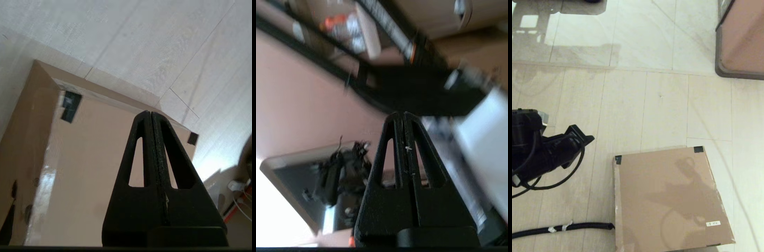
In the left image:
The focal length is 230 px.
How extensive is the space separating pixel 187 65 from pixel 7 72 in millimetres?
386

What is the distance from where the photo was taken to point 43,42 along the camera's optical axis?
1.156 feet

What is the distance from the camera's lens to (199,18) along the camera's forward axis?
1.616 ft

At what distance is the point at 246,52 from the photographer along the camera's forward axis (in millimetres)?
658

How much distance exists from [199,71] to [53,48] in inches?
14.67

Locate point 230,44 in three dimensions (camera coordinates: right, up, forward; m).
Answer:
(0.279, 0.216, 0.597)

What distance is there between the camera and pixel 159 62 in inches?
19.41

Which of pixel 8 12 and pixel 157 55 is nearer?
pixel 8 12

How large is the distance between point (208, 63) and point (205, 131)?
0.819 feet

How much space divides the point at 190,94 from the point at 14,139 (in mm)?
442

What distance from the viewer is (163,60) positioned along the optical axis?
49.6 centimetres

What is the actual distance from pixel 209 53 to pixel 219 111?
239 mm

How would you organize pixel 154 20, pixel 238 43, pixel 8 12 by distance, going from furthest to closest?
1. pixel 238 43
2. pixel 154 20
3. pixel 8 12

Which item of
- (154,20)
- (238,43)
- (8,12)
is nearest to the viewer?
(8,12)

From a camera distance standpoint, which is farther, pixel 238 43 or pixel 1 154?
pixel 238 43

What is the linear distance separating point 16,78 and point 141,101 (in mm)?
266

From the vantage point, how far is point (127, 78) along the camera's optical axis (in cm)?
46.9

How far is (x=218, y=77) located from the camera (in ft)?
2.097

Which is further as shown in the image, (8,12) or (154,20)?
(154,20)

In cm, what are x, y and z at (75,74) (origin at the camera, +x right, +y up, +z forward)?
(-8.9, 9.1, 40.5)

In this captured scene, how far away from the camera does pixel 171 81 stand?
541mm

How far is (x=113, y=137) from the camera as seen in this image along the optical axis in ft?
1.108

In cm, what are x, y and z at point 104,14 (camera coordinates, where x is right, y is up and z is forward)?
(-3.5, 18.4, 37.8)
